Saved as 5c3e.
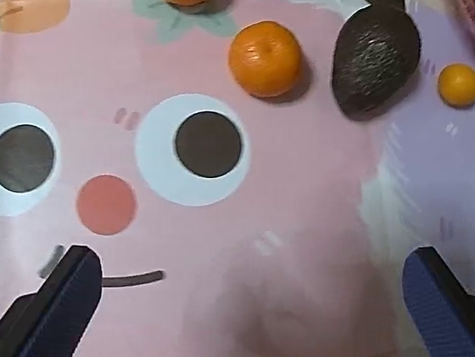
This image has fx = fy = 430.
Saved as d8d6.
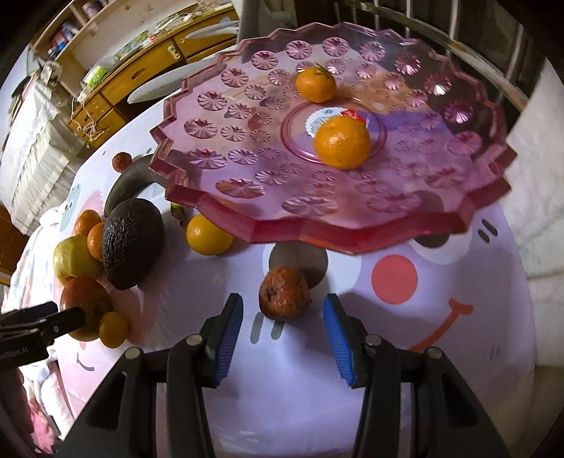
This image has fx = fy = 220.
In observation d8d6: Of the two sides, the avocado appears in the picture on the left.
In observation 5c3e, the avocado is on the right.
